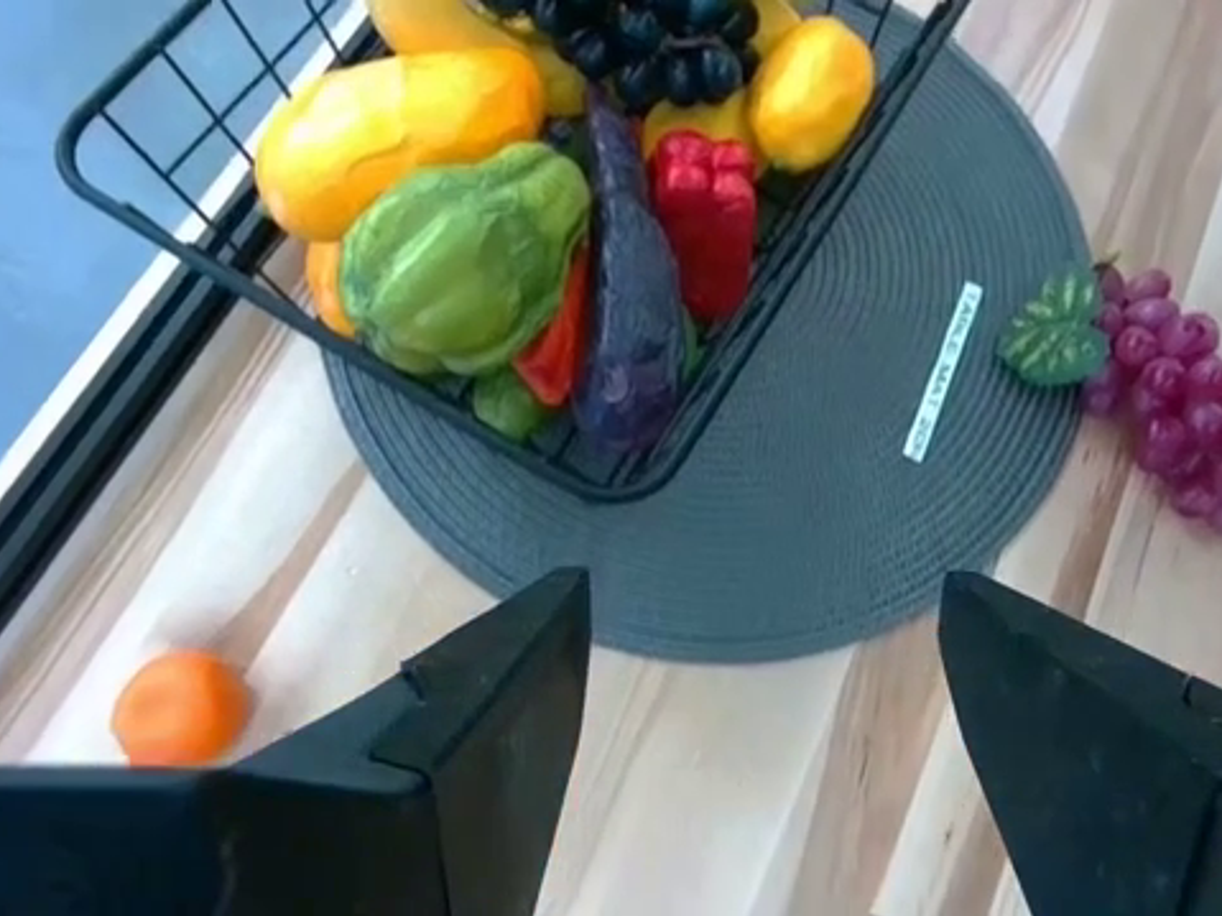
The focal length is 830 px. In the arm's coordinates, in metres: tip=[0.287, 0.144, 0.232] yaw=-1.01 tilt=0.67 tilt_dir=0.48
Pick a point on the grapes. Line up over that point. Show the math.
Grapes: at (1182, 406)
Going straight down, the gripper lands at: (696, 699)
Gap right in the image ≈ 0.208 m
Gap up in the image ≈ 0.119 m
Image right, in the arm's axes = (cos(yaw), sin(yaw)) = (cos(-1.01), sin(-1.01)) = (0.532, -0.847)
Image up, in the arm's axes = (-sin(yaw), cos(yaw)) = (0.847, 0.532)
Move = gap right × image right + gap up × image up = 0.208 × (0.532, -0.847) + 0.119 × (0.847, 0.532) = (0.211, -0.113) m
Goal = tip + move = (0.287, 0.144) + (0.211, -0.113) = (0.498, 0.031) m
Distance to move = √(0.211² + (-0.113)²) = 0.239 m
Lined up already (within 0.02 m)? 0.239 ≥ 0.02, so no
